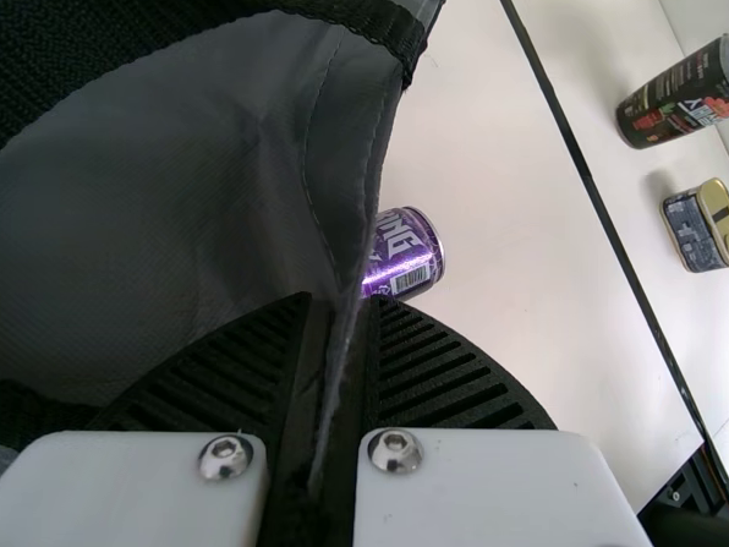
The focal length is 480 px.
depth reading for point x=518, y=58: 48.0 cm
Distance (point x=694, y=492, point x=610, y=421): 13.7 cm
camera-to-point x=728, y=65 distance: 43.6 cm
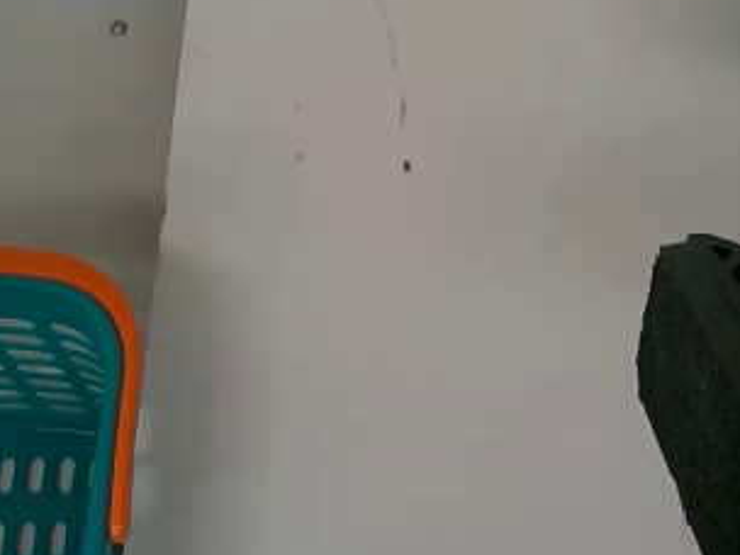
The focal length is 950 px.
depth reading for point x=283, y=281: 47.7 cm
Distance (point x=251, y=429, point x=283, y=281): 7.5 cm
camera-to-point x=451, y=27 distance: 53.8 cm
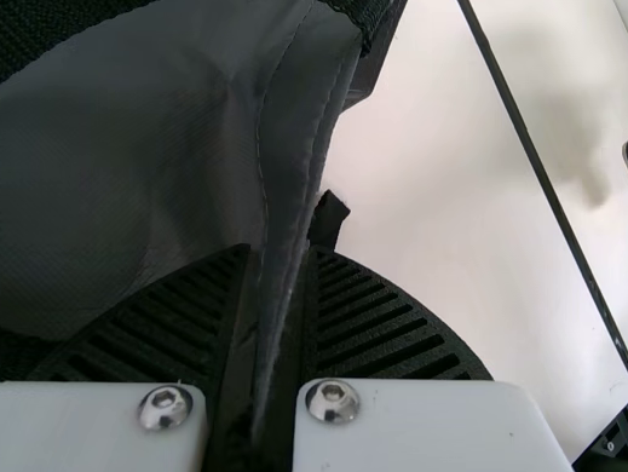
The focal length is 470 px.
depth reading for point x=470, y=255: 42.4 cm
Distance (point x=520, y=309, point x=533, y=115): 21.4 cm
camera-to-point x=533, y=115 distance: 50.6 cm
